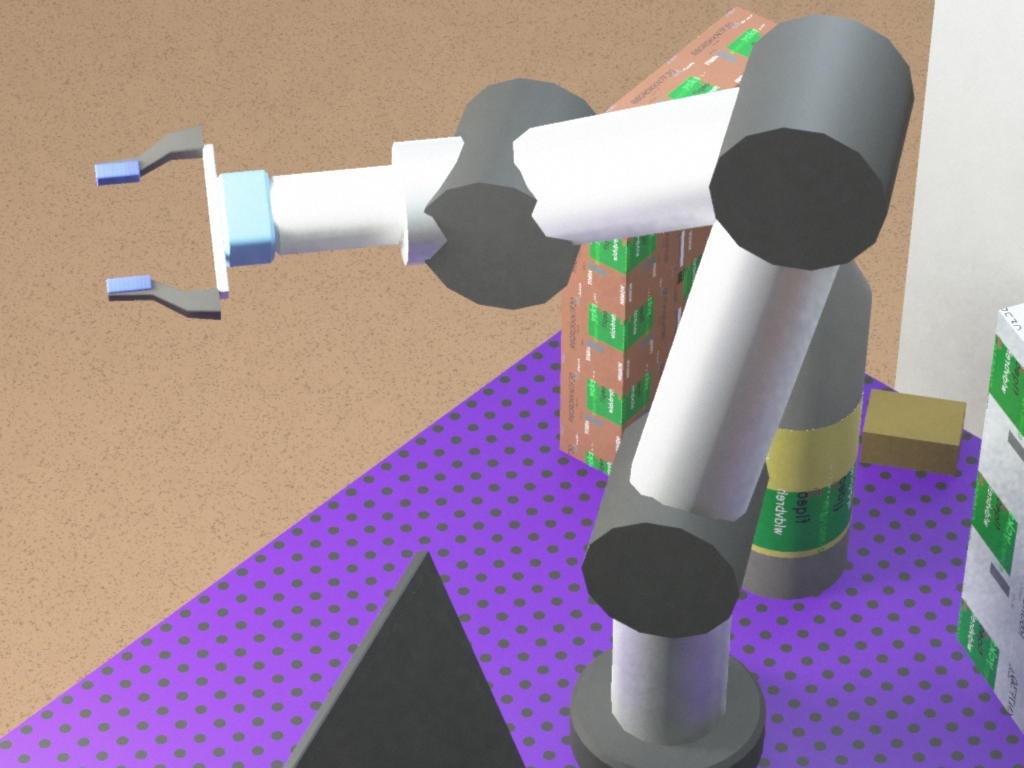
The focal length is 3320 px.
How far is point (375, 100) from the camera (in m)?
3.87
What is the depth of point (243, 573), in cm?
224.3
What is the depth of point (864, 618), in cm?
221.2
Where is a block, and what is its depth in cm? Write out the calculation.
Location: (913, 432)
Edge pixels: (907, 468), (918, 395)
Size in pixels = √((918 − 907)² + (468 − 395)²) = 74 px
Physical size ≈ 5.3 cm
Distance from the camera = focal length × physical size / size in pixels = 3320 × 5.3 / 74 = 237.8 cm
